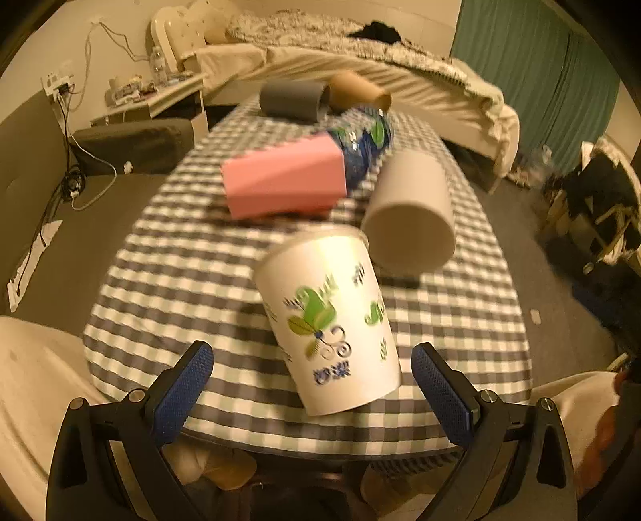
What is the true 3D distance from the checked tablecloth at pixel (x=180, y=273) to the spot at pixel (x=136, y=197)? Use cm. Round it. 53 centimeters.
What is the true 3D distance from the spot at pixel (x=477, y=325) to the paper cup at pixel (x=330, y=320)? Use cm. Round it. 15 centimeters.
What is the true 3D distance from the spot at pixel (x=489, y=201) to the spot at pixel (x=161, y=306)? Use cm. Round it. 169 centimeters.
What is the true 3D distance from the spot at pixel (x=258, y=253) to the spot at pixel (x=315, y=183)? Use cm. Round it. 7 centimeters.
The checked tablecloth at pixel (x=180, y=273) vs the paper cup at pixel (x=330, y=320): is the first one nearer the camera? No.
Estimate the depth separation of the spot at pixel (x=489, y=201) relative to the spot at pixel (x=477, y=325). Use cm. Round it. 104 centimeters.
